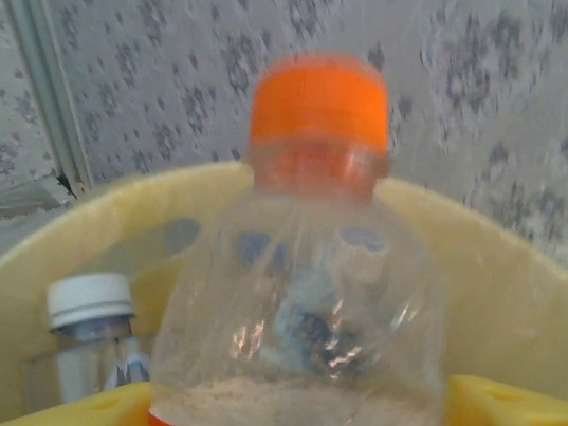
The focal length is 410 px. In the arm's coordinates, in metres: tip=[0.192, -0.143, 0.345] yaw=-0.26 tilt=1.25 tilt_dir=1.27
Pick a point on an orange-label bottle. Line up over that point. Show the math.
Orange-label bottle: pixel (301, 337)
Where the gripper would land: (302, 398)
Error right in the picture ≈ -0.003 m
Error up in the picture ≈ 0.000 m
Picture right, in the arm's axes = (cos(yaw), sin(yaw)) = (cos(-0.26), sin(-0.26)) = (0.966, -0.257)
Picture up, in the arm's axes = (-sin(yaw), cos(yaw)) = (0.257, 0.966)
Move = error right * picture right + error up * picture up = -0.003 * (0.966, -0.257) + 0.000 * (0.257, 0.966) = (-0.003, 0.001) m
Target = tip + move = (0.192, -0.143) + (-0.003, 0.001) = (0.189, -0.142) m
Length of the move = sqrt((-0.003)^2 + 0.001^2) = 0.003 m
Already lined up (within 0.02 m)? 0.003 < 0.02, so yes
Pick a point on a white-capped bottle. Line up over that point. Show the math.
White-capped bottle: pixel (90, 332)
Where the gripper would land: (302, 398)
Error right in the picture ≈ -0.078 m
Error up in the picture ≈ 0.054 m
Picture right, in the arm's axes = (cos(yaw), sin(yaw)) = (cos(-0.26), sin(-0.26)) = (0.966, -0.257)
Picture up, in the arm's axes = (-sin(yaw), cos(yaw)) = (0.257, 0.966)
Move = error right * picture right + error up * picture up = -0.078 * (0.966, -0.257) + 0.054 * (0.257, 0.966) = (-0.061, 0.072) m
Target = tip + move = (0.192, -0.143) + (-0.061, 0.072) = (0.131, -0.071) m
Length of the move = sqrt((-0.061)^2 + 0.072^2) = 0.094 m
Already lined up (within 0.02 m)? 0.094 >= 0.02, so no
